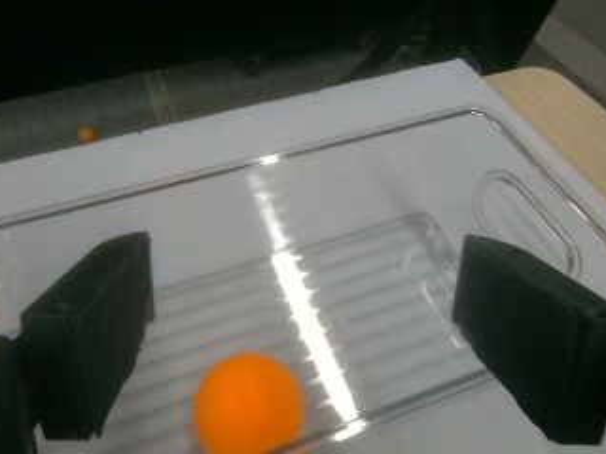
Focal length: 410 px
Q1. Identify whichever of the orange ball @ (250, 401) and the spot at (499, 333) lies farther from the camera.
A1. orange ball @ (250, 401)

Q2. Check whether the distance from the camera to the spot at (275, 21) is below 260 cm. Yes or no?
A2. Yes

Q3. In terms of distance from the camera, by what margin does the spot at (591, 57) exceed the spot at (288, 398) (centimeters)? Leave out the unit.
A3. 142.7

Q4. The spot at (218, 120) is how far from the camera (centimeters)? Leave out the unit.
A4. 27.1

